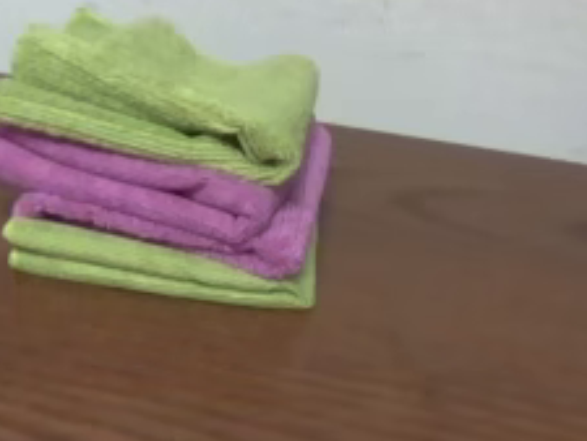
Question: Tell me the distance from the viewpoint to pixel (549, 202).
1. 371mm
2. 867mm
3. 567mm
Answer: 3. 567mm

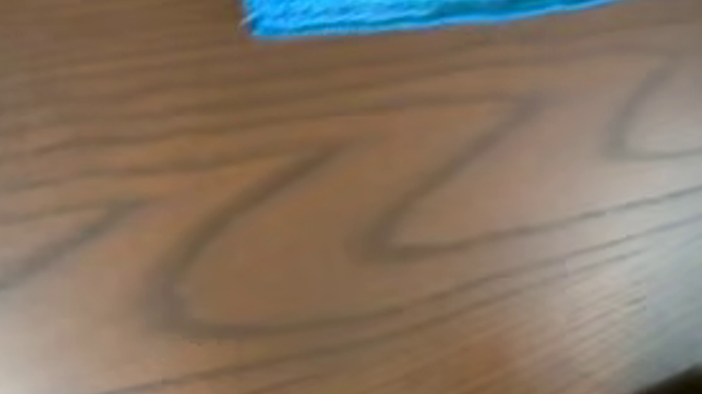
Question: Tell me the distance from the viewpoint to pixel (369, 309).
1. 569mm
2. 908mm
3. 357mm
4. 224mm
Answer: 3. 357mm

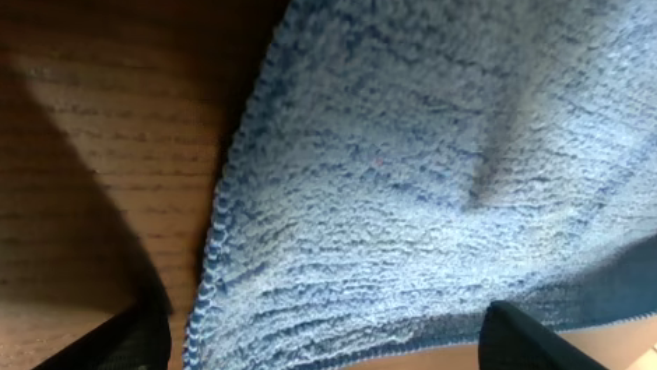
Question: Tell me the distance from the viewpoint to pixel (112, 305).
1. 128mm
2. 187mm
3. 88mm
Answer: 3. 88mm

